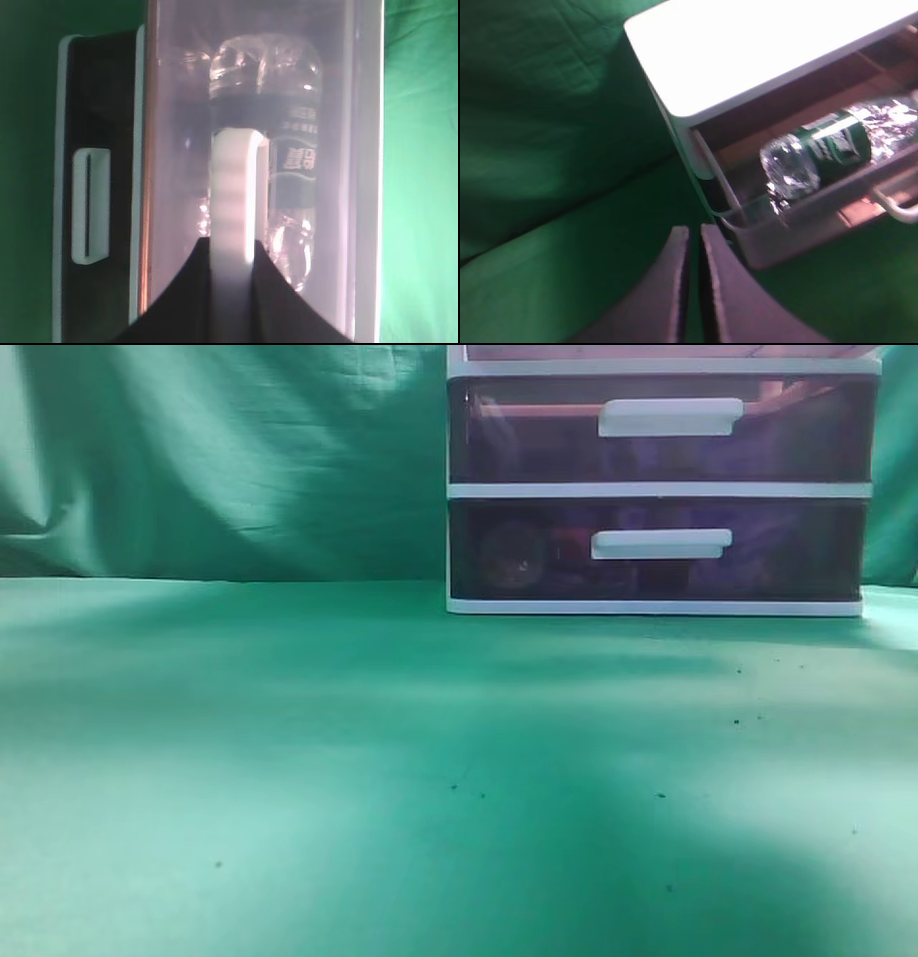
pixel x=588, y=124 z-depth ... 58.6 cm
pixel x=615, y=224 z-depth ... 64.5 cm
pixel x=630, y=326 z-depth ... 6.5 cm
pixel x=595, y=97 z-depth ... 55.6 cm
pixel x=752, y=75 z-depth ... 35.5 cm
pixel x=739, y=38 z-depth ... 39.9 cm
camera-to-pixel x=537, y=112 distance ... 53.4 cm
